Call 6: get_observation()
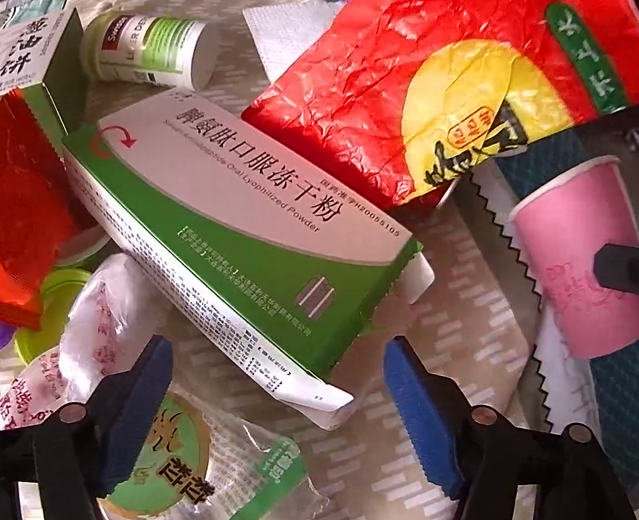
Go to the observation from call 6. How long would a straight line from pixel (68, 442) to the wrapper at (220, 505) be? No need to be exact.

approximately 58 millimetres

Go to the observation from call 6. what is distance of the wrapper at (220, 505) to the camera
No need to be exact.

approximately 93 millimetres

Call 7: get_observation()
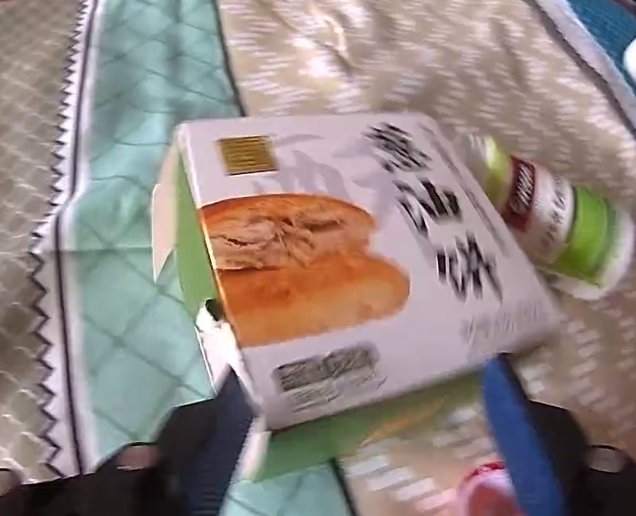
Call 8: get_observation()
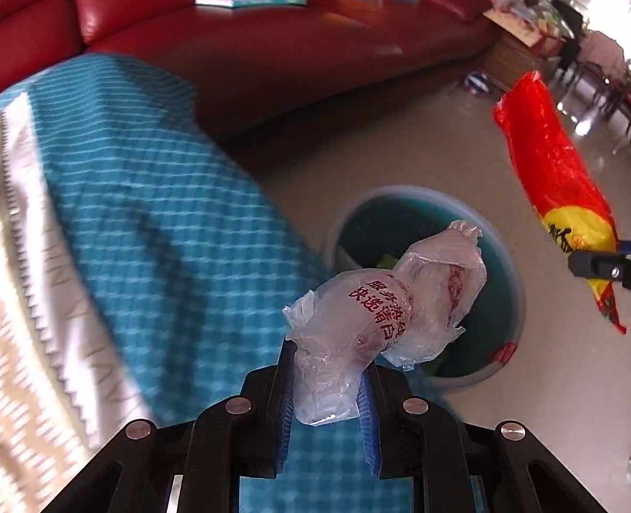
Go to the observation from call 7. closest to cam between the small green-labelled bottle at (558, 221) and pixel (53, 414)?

pixel (53, 414)

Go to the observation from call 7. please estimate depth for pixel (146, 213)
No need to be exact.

approximately 179 millimetres

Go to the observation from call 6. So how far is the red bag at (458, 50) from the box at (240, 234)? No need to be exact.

approximately 97 millimetres

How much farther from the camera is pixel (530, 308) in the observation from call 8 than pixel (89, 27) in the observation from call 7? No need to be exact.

553 millimetres

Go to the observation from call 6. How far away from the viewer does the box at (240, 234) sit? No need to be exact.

approximately 122 millimetres

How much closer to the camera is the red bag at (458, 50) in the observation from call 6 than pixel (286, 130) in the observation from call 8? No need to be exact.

596 millimetres

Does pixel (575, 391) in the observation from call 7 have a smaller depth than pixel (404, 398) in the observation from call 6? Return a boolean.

false

